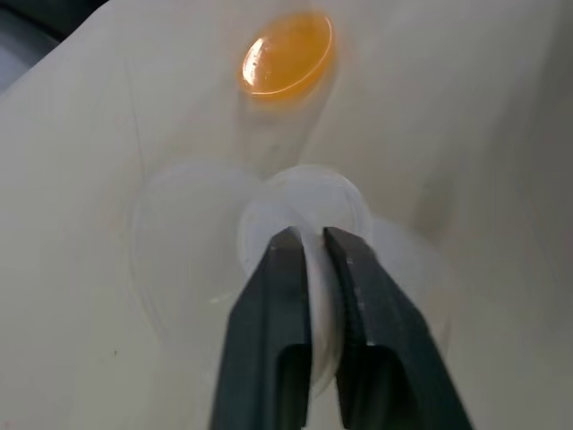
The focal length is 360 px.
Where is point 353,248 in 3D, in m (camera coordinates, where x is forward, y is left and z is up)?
(0.076, -0.014, -0.007)

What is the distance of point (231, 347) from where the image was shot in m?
0.061

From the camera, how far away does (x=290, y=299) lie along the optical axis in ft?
0.209

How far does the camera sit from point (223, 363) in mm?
59

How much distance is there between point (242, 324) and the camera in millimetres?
62

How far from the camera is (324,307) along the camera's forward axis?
0.072 m

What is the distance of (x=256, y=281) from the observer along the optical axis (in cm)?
6.7

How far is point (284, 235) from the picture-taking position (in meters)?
0.080

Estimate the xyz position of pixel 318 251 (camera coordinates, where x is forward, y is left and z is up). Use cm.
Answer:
(8.1, -0.7, -0.8)

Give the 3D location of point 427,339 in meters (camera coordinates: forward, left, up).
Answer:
(0.061, -0.025, -0.022)

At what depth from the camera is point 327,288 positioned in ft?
0.243

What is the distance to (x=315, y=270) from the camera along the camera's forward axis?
0.077m
